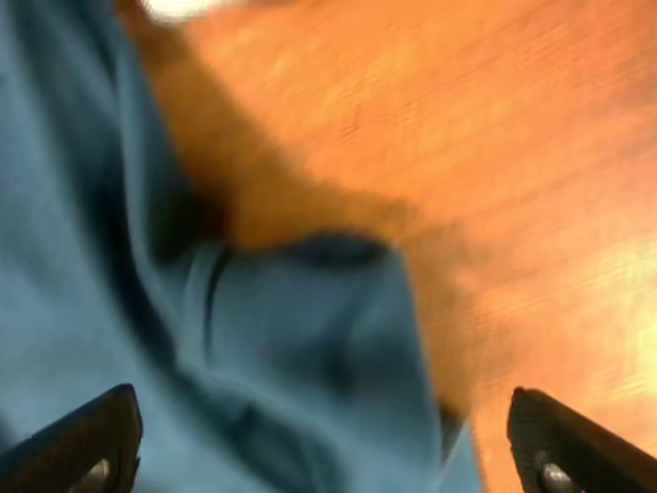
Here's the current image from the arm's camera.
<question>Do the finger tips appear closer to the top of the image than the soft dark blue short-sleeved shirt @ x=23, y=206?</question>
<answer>No.</answer>
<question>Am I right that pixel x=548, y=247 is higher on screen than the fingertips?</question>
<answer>Yes.</answer>
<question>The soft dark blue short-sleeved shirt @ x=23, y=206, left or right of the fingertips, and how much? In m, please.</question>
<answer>Left by 0.126 m.</answer>
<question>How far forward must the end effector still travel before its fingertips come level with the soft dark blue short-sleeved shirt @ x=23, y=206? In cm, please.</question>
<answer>9.6 cm.</answer>
